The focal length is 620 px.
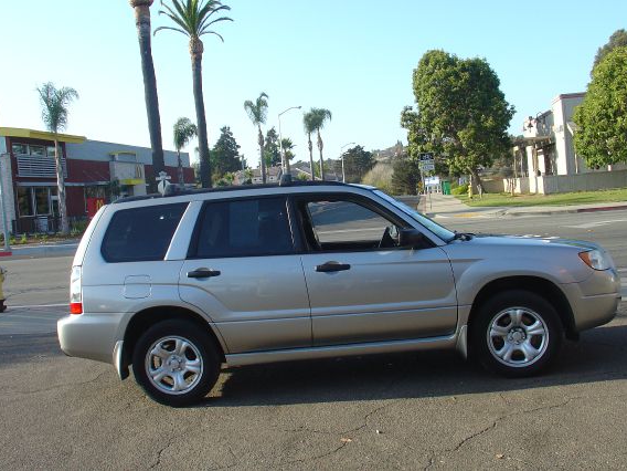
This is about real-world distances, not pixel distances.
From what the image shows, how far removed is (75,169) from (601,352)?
43.7 meters

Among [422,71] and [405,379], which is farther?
[422,71]

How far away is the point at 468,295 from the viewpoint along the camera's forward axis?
5147mm

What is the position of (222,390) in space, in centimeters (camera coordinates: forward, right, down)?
(566, -83, 141)

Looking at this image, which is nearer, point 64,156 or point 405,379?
point 405,379

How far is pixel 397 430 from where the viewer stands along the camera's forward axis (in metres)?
4.45

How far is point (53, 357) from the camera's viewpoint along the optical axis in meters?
7.35

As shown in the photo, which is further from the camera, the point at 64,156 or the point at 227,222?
the point at 64,156

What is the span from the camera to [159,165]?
821 inches

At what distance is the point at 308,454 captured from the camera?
4164 mm

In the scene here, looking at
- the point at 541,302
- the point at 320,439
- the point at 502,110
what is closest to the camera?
the point at 320,439

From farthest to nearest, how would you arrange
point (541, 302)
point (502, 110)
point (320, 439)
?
point (502, 110), point (541, 302), point (320, 439)

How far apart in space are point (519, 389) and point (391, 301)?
125cm

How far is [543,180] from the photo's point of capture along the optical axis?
4081cm

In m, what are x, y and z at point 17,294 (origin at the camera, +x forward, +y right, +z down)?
(13.01, -6.22, 1.24)

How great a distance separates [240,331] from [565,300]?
9.04 ft

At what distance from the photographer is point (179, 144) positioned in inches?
2436

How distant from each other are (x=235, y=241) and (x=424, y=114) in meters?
40.5

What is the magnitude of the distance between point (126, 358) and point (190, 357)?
1.85 feet

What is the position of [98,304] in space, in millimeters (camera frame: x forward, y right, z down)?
(5251, -1816, 584)

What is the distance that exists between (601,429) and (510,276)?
4.64ft

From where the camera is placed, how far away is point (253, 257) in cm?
521

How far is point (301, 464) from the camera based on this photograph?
13.2ft
